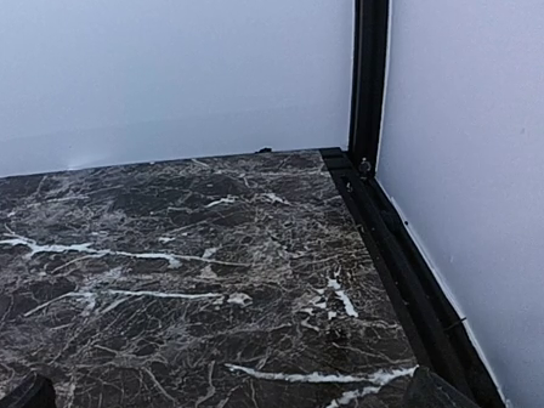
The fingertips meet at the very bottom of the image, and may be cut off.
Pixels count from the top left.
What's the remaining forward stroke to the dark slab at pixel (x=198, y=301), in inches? Depth-wise, along the approach, the dark slab at pixel (x=198, y=301) lies in front of the fingers by 6.3 inches.
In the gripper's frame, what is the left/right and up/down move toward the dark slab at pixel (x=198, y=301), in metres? To center the dark slab at pixel (x=198, y=301) on the tool axis, the gripper moves 0.024 metres to the left and 0.104 metres down.
